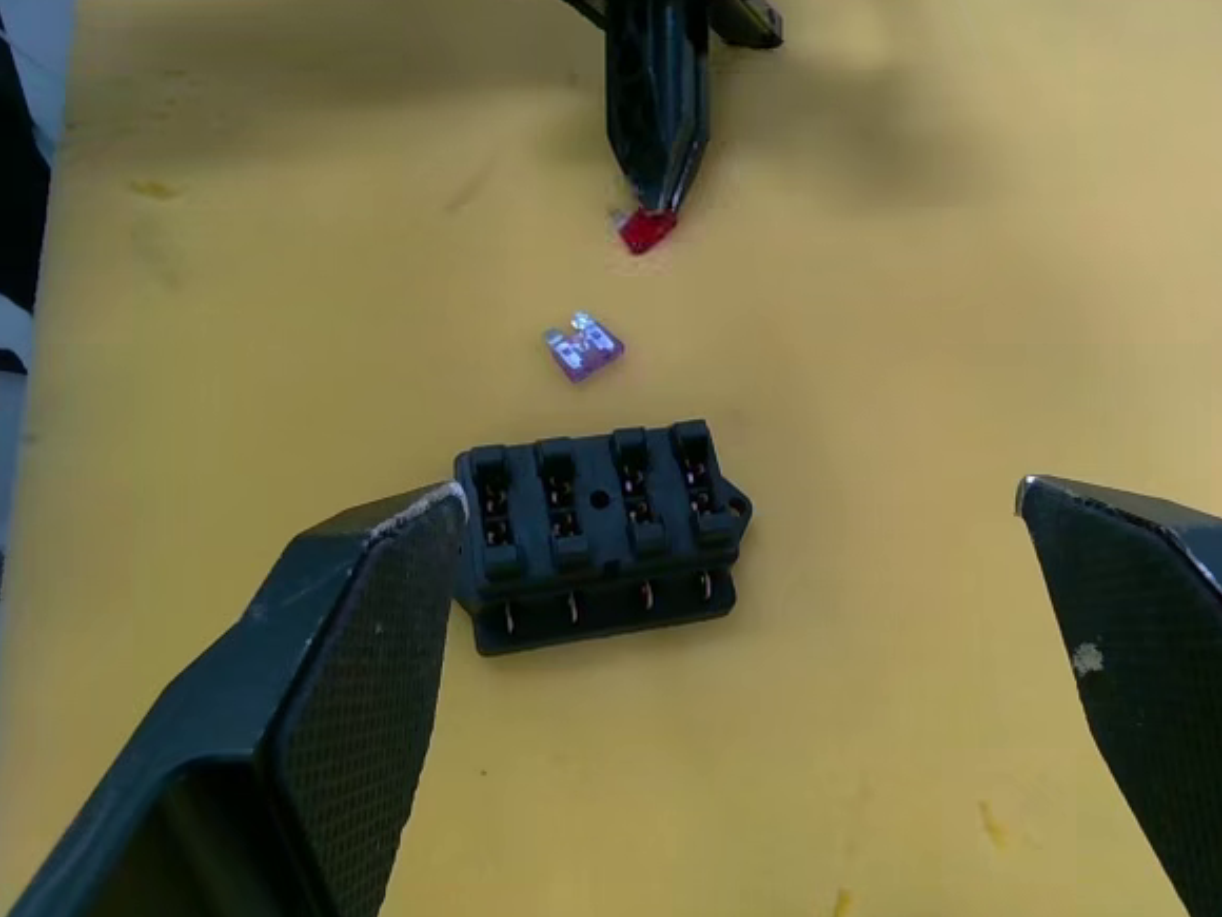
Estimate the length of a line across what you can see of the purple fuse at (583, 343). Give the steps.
Physical size ≈ 1.8 cm
Edges: (556, 361), (606, 329)
Apparent size = √((606 - 556)² + (361 - 329)²) = 59 px
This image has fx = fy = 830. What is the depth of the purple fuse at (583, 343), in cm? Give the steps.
Depth = focal length · physical size / apparent size = 830 · 1.8 / 59 = 25.3 cm
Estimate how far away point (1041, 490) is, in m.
0.10
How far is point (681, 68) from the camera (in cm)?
26.3
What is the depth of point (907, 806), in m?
0.19
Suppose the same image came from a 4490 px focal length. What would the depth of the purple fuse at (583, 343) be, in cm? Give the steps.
Depth = focal length · physical size / apparent size = 4490 · 1.8 / 59 = 137.0 cm
